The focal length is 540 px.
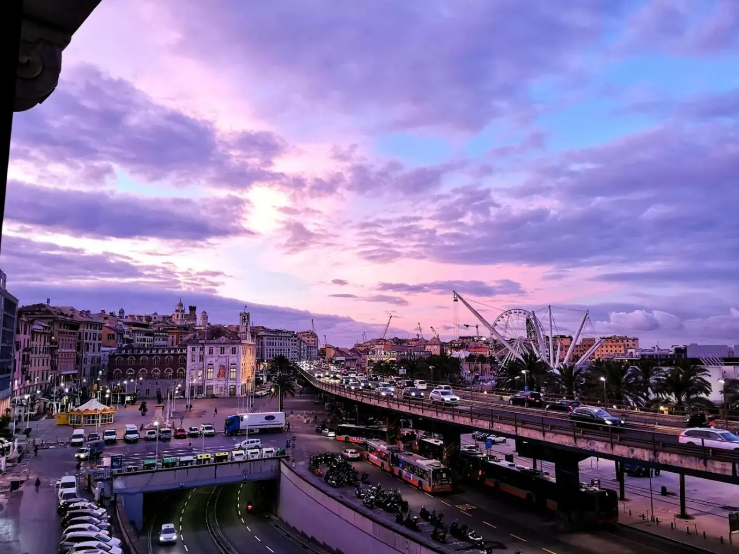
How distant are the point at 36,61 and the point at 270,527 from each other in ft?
169

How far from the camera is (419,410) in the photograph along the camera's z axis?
163 ft

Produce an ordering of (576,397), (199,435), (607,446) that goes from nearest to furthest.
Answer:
1. (607,446)
2. (576,397)
3. (199,435)

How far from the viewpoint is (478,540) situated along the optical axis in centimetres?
3253

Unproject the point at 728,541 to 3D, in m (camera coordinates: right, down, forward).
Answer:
(22.93, 16.91, 34.34)

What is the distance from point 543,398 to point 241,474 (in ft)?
117

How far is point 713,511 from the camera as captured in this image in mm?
42781

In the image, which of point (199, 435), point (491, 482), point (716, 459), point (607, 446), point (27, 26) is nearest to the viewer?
point (27, 26)

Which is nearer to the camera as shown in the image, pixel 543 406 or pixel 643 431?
pixel 643 431

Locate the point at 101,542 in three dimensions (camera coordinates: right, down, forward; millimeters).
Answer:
(-14197, 14074, 28484)

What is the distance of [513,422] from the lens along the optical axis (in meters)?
37.3

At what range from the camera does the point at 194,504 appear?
54938 millimetres

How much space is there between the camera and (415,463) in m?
49.1

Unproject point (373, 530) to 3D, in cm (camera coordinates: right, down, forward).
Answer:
(28, 1639, 3475)

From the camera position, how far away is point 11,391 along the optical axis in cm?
7531

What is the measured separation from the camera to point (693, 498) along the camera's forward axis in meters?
47.5

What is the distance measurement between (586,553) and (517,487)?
13.7 metres

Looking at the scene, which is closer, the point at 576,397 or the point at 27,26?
the point at 27,26

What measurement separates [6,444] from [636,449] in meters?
56.5

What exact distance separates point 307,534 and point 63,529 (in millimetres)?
19531

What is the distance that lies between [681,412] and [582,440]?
21.6m

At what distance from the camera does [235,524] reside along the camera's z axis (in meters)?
48.7
